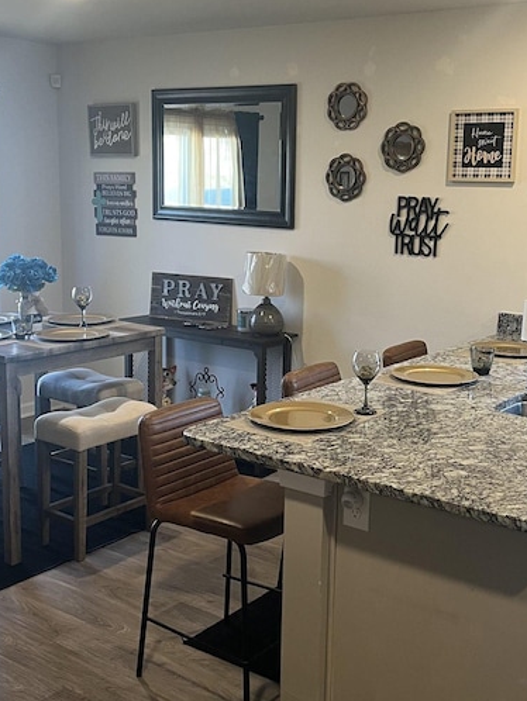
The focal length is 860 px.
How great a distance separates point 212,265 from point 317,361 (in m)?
0.92

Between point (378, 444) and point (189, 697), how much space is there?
3.57 ft

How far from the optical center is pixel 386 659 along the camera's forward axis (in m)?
2.17

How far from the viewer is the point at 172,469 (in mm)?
2809

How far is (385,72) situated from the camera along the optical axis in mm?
4226

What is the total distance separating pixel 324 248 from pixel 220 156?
893 mm

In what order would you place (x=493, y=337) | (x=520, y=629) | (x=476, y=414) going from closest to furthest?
(x=520, y=629) → (x=476, y=414) → (x=493, y=337)

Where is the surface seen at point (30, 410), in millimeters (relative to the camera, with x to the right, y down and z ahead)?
(-1536, 392, 5785)

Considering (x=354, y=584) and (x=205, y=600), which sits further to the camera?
(x=205, y=600)

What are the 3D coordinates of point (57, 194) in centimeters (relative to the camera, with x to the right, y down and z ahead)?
(-140, -106, 588)

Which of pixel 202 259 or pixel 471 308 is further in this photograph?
pixel 202 259

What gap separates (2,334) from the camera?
3.98 meters

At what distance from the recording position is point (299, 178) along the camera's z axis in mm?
4647

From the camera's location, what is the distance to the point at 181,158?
5177 mm

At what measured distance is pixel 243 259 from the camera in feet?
16.5

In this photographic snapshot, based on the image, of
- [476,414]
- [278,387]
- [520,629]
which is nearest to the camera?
[520,629]

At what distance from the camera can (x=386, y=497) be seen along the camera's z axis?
2100 millimetres

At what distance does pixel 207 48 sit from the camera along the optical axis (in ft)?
16.2

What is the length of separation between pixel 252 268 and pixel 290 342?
483mm

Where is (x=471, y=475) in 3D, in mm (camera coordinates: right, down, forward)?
(501, 300, 2056)

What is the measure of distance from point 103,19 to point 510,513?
3.81 m

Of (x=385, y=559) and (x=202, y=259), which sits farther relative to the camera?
(x=202, y=259)

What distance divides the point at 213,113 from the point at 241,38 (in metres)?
0.45
